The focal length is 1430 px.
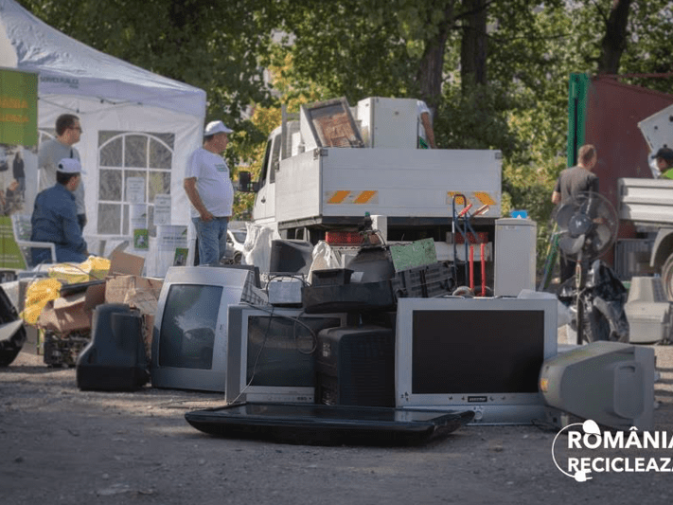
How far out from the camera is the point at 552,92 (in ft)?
119

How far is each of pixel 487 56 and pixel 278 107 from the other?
5.78 m

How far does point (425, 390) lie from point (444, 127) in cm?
2006

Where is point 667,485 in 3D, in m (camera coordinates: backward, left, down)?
(-5.90, -1.37, 0.96)

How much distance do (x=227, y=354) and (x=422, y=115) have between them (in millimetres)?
8361

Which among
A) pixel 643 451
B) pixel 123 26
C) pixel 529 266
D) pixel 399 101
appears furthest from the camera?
pixel 123 26

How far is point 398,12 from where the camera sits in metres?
24.3

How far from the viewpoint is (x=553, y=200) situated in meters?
14.5

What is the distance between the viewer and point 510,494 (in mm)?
5683

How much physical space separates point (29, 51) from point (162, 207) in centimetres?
264

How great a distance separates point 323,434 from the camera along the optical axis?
7.03 m

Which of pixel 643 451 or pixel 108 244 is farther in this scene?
pixel 108 244

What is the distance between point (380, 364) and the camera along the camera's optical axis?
7.88m

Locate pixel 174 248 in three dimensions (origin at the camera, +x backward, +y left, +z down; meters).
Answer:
(-15.68, 1.78, -0.04)

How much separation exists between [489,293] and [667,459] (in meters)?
4.65

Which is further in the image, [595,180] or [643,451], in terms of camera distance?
[595,180]

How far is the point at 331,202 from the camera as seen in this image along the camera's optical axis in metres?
15.0

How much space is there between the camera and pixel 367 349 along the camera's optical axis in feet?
25.8

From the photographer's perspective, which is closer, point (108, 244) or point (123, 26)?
point (108, 244)

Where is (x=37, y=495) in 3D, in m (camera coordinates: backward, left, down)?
(-5.34, 1.12, 0.91)

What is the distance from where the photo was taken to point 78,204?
1329 cm

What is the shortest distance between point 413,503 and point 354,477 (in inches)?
24.9

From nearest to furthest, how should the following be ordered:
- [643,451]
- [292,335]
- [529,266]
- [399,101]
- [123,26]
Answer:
[643,451] < [292,335] < [529,266] < [399,101] < [123,26]
